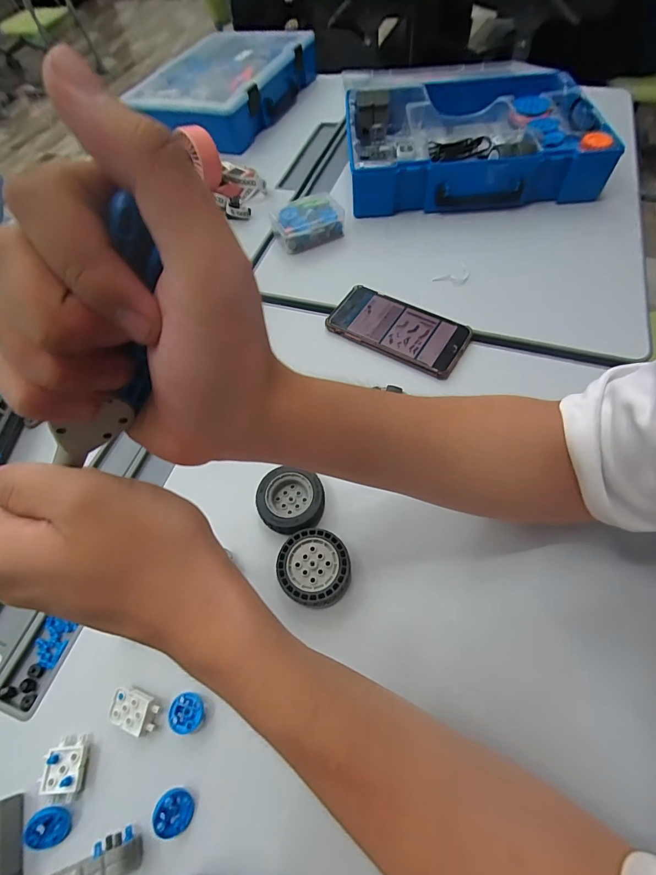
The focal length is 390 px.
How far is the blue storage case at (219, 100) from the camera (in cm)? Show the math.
Edge pixels: (173, 128), (308, 31)
Physical size ≈ 34.1 cm
Apparent size = √((308 - 173)² + (128 - 31)²) = 166 px
Distance from the camera = focal length × physical size / apparent size = 390 × 34.1 / 166 = 80.1 cm
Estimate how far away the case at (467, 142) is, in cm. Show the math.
Edge pixels: (350, 165), (623, 144)
Physical size ≈ 44.4 cm
Apparent size = √((623 - 350)² + (165 - 144)²) = 274 px
Distance from the camera = focal length × physical size / apparent size = 390 × 44.4 / 274 = 63.2 cm
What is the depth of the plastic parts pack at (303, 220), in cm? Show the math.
Edge pixels: (275, 234), (343, 210)
Physical size ≈ 10.6 cm
Apparent size = √((343 - 275)² + (234 - 210)²) = 72 px
Distance from the camera = focal length × physical size / apparent size = 390 × 10.6 / 72 = 57.4 cm
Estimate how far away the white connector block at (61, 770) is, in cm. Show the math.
Edge pixels: (69, 736), (59, 797)
Physical size ≈ 4.3 cm
Apparent size = √((69 - 59)² + (797 - 736)²) = 62 px
Distance from the camera = focal length × physical size / apparent size = 390 × 4.3 / 62 = 27.0 cm
